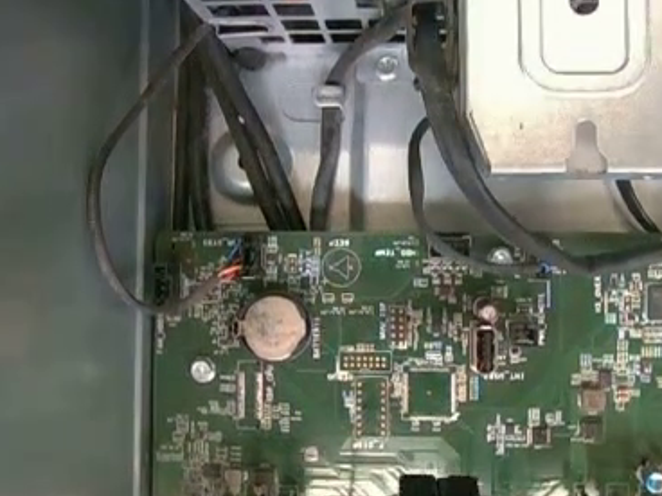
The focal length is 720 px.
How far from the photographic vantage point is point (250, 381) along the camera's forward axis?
232 mm

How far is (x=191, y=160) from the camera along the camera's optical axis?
0.25 meters

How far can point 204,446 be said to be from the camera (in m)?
0.23

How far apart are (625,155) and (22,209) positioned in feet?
0.43

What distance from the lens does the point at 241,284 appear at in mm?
233

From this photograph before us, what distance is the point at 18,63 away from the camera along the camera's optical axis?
0.530 ft

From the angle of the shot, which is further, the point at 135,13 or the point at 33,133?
the point at 135,13

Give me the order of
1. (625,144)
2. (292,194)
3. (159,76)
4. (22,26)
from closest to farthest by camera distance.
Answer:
(625,144)
(22,26)
(159,76)
(292,194)

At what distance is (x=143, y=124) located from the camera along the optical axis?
227mm

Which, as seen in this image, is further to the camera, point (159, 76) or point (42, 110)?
point (159, 76)

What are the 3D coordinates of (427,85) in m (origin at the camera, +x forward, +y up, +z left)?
(0.157, 0.036, -0.022)

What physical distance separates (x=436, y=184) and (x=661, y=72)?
0.346ft

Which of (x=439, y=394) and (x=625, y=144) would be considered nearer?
(x=625, y=144)

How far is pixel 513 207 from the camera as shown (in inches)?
9.23

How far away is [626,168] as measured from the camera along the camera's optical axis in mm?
140

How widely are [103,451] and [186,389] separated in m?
0.04

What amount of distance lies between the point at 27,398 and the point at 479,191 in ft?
0.37

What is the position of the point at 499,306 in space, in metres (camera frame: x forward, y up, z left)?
(0.222, -0.018, -0.053)

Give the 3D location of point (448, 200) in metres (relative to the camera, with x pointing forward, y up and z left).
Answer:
(0.238, 0.016, -0.040)

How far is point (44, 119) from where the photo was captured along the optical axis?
173 millimetres

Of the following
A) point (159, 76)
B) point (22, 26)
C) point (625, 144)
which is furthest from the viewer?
point (159, 76)

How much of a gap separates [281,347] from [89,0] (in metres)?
0.11

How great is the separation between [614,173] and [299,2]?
10.2 centimetres
